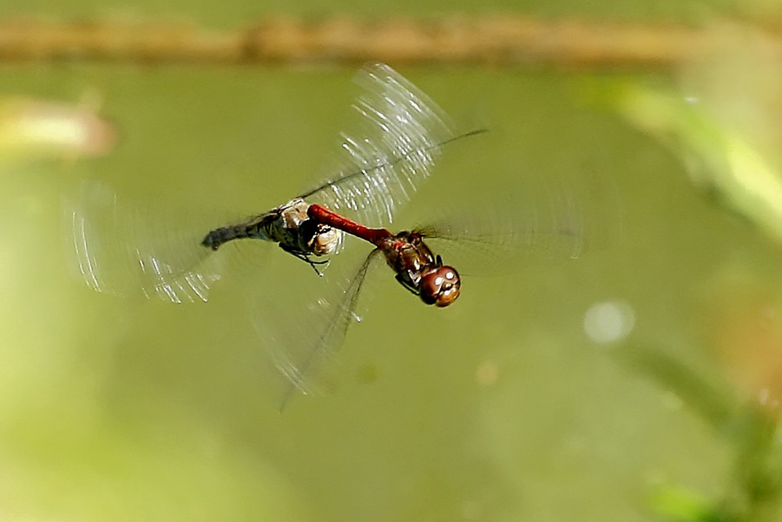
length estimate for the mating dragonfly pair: 8.2 centimetres.
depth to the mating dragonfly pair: 20.3 centimetres.
